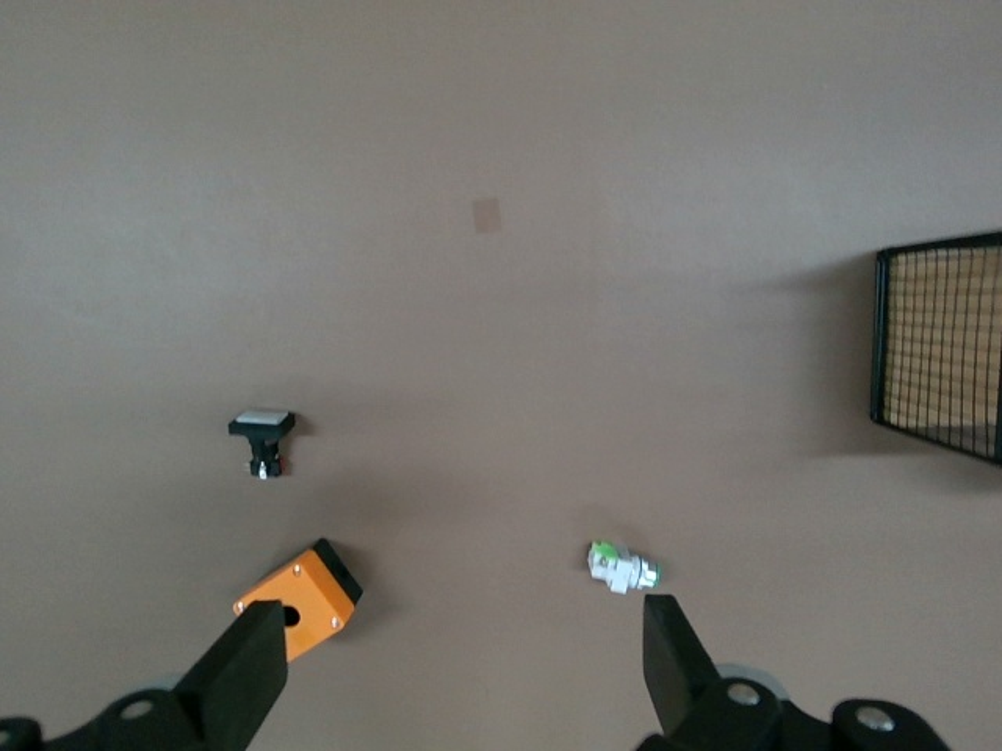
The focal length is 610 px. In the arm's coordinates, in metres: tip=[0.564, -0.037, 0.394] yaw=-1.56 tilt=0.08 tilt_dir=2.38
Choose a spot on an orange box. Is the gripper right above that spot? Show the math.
Orange box: at (318, 590)
Spot straight below the gripper: (517, 387)
Error right in the image ≈ -0.177 m
Error up in the image ≈ -0.169 m
Image right, in the arm's axes = (cos(yaw), sin(yaw)) = (cos(-1.56), sin(-1.56)) = (0.011, -1.000)
Image up, in the arm's axes = (-sin(yaw), cos(yaw)) = (1.000, 0.011)
Move = error right × image right + error up × image up = -0.177 × (0.011, -1.000) + (-0.169) × (1.000, 0.011) = (-0.171, 0.175) m
Goal = tip + move = (0.564, -0.037) + (-0.171, 0.175) = (0.393, 0.138) m
Distance to move = √((-0.171)² + 0.175²) = 0.245 m
Lined up (within 0.02 m)? 0.245 ≥ 0.02, so no
